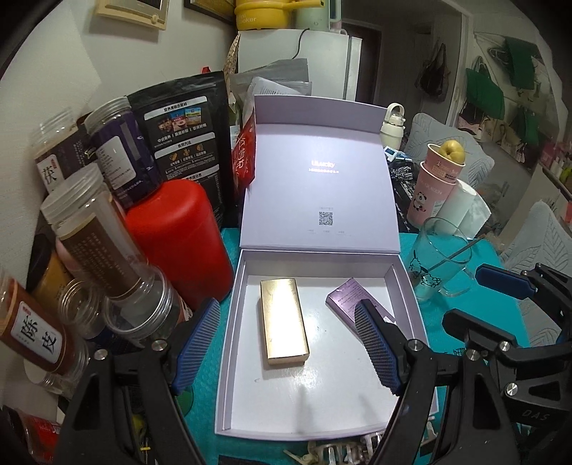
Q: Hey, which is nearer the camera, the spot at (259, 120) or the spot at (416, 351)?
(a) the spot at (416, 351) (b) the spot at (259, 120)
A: a
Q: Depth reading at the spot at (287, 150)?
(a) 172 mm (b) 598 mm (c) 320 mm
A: c
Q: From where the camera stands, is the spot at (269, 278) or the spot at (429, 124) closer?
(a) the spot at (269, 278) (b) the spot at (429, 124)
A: a
